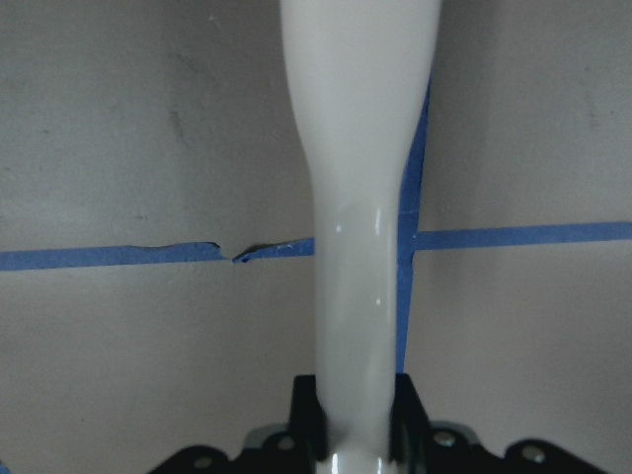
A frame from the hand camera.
lens-to-surface at (305, 108) distance:
121 mm
depth reading for the surface at (199, 33):
159 mm
the surface at (44, 324) depth (from camera):
221 mm
distance from camera to the surface at (289, 254):
208 mm
